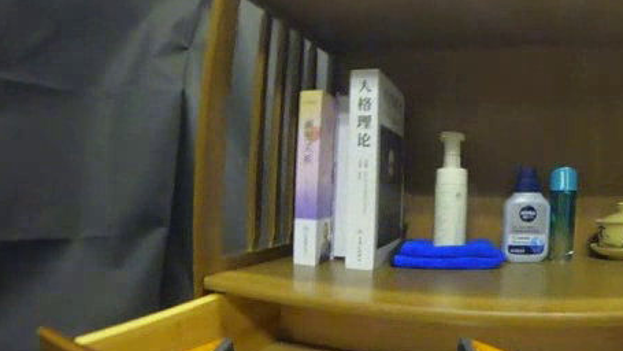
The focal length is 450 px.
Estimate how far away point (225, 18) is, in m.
0.464
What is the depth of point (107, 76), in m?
0.950
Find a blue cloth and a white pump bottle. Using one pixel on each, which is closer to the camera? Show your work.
Blue cloth: at (477, 255), depth ≈ 52.8 cm
White pump bottle: at (452, 176), depth ≈ 60.3 cm
Compare the depths: 52.8 < 60.3
Answer: blue cloth
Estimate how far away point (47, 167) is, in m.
0.784
